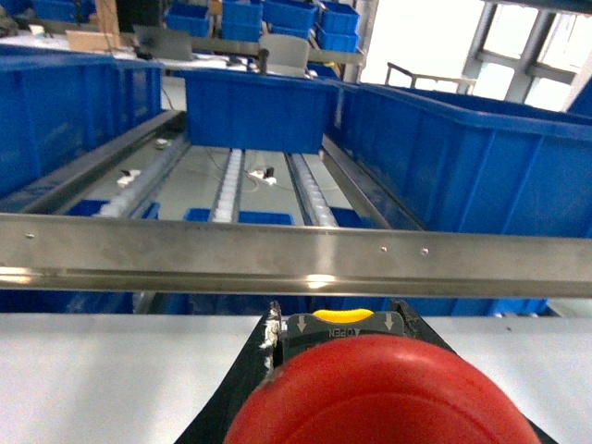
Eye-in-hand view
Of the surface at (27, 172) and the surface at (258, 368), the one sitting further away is the surface at (27, 172).
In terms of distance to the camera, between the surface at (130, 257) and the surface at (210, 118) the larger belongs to the surface at (210, 118).
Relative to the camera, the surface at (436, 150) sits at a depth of 51.8 centimeters.
